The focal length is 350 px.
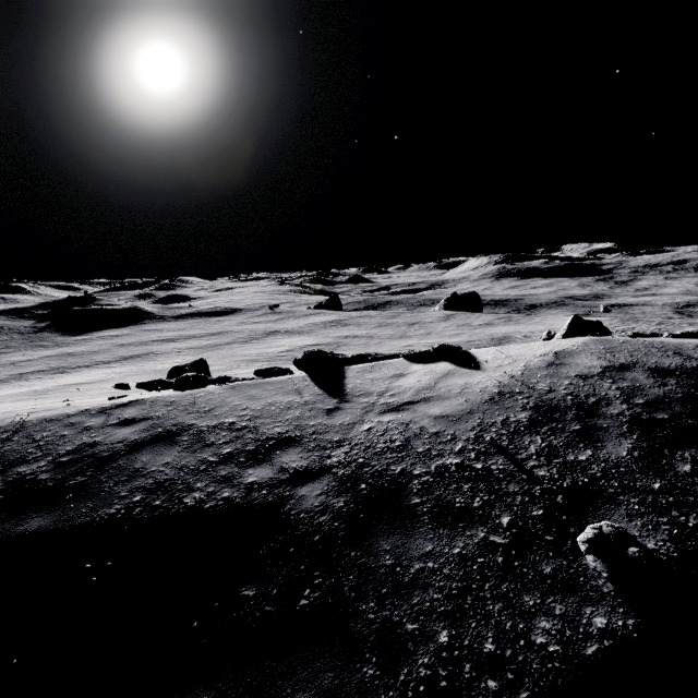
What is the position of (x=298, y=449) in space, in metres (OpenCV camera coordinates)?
(-0.81, 1.61, 5.57)

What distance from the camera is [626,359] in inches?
264

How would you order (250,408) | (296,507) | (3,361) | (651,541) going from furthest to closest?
(3,361), (250,408), (296,507), (651,541)

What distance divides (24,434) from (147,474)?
11.3 ft

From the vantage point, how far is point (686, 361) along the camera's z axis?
20.9ft

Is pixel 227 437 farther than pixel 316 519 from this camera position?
Yes

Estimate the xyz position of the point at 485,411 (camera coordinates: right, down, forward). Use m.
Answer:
(2.24, 1.03, 5.71)

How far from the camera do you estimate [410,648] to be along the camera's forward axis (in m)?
2.86

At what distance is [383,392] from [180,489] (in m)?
4.22

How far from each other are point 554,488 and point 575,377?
300 centimetres

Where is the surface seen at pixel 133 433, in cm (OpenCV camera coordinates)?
(-391, 153, 634)

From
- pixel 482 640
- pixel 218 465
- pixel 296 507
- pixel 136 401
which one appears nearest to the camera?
pixel 482 640

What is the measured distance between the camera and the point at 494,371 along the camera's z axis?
23.5 feet

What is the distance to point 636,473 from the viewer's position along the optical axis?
13.4 ft

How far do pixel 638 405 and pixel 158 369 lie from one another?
51.9 metres

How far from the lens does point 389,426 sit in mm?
5812

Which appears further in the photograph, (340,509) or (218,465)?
(218,465)

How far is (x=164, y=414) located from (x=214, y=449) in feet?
6.64

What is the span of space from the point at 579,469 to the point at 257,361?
46.3 meters

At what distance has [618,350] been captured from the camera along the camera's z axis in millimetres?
7074

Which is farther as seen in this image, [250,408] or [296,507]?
[250,408]

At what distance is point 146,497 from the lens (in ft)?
15.6

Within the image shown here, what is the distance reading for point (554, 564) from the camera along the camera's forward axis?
324cm
